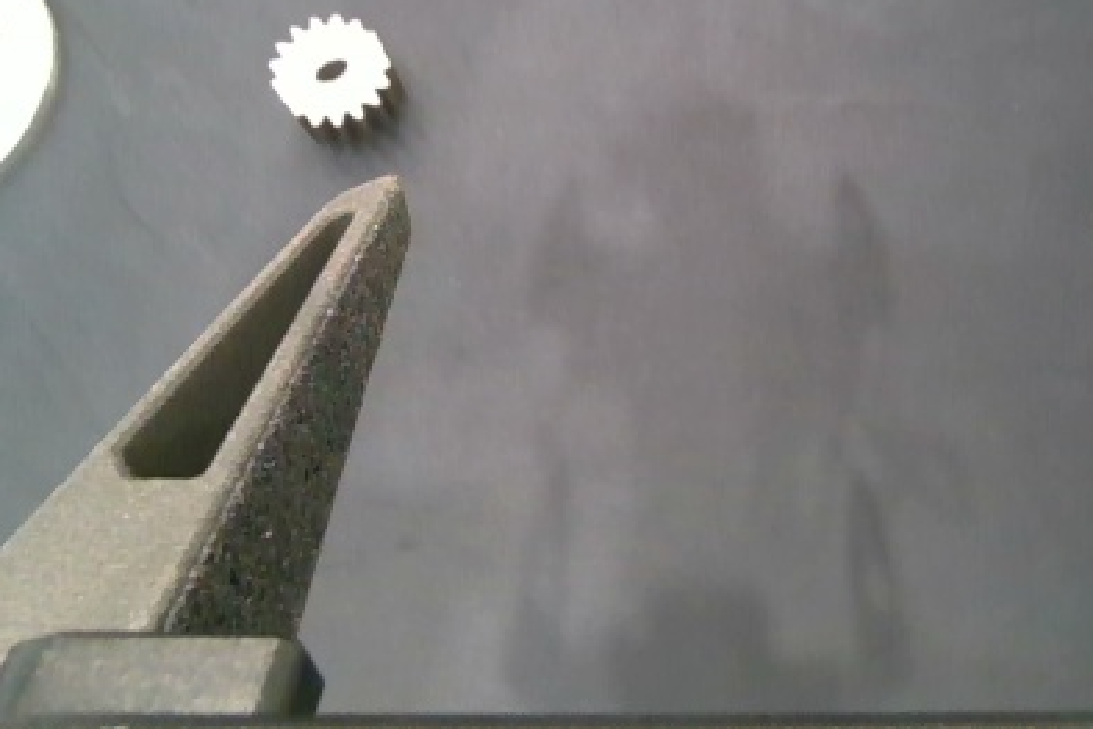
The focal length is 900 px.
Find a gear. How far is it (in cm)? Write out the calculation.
Pixel: (331, 65)
Opposite edges: (287, 103), (377, 39)
Size in pixels = √((377 - 287)² + (103 - 39)²) = 110 px
Real size ≈ 4.2 cm
Distance = focal length × real size / size in pixels = 900 × 4.2 / 110 = 34.4 cm
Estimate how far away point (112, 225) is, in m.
0.340
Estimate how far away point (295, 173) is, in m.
0.350
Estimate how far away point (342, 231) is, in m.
0.110
